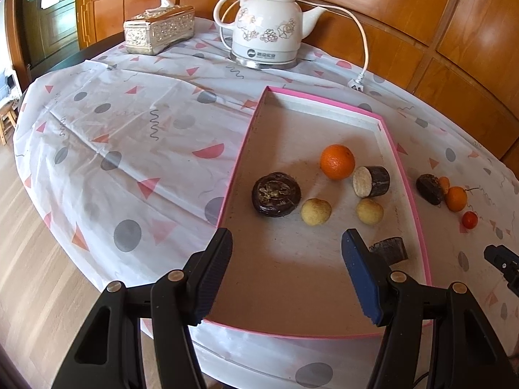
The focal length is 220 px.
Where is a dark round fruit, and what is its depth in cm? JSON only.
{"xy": [276, 194], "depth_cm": 19.2}
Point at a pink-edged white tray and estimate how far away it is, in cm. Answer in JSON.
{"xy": [287, 282], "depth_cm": 16.4}
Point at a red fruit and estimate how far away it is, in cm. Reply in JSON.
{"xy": [469, 219], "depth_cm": 25.3}
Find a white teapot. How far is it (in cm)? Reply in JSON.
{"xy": [270, 26], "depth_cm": 35.2}
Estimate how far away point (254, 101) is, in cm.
32.7
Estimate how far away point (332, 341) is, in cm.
13.9
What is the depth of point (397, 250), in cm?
16.9
